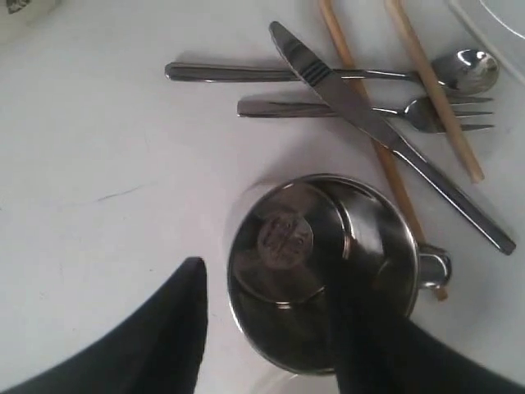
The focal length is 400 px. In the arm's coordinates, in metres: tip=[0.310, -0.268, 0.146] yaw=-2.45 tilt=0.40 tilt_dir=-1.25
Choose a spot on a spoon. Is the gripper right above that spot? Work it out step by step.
Spoon: at (468, 71)
Where the gripper would land: (233, 235)
Gap right in the picture: about 0.148 m
Gap up in the picture: about 0.102 m
Picture right, in the arm's axes = (cos(yaw), sin(yaw)) = (cos(-2.45), sin(-2.45)) = (-0.770, -0.638)
Picture up, in the arm's axes = (-sin(yaw), cos(yaw)) = (0.638, -0.770)
Move = gap right * picture right + gap up * picture up = 0.148 * (-0.770, -0.638) + 0.102 * (0.638, -0.770) = (-0.049, -0.173) m
New position = tip + move = (0.310, -0.268) + (-0.049, -0.173) = (0.261, -0.441) m
Length of the move = sqrt((-0.049)^2 + (-0.173)^2) = 0.180 m
Lined up (within 0.02 m)? 0.180 >= 0.02, so no
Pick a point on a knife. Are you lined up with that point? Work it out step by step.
Knife: at (361, 106)
Where the gripper would land: (233, 235)
Gap right in the picture: about 0.078 m
Gap up in the picture: about 0.078 m
Picture right, in the arm's axes = (cos(yaw), sin(yaw)) = (cos(-2.45), sin(-2.45)) = (-0.770, -0.638)
Picture up, in the arm's axes = (-sin(yaw), cos(yaw)) = (0.638, -0.770)
Move = gap right * picture right + gap up * picture up = 0.078 * (-0.770, -0.638) + 0.078 * (0.638, -0.770) = (-0.010, -0.110) m
New position = tip + move = (0.310, -0.268) + (-0.010, -0.110) = (0.300, -0.378) m
Length of the move = sqrt((-0.010)^2 + (-0.110)^2) = 0.110 m
Lined up (within 0.02 m)? 0.110 >= 0.02, so no
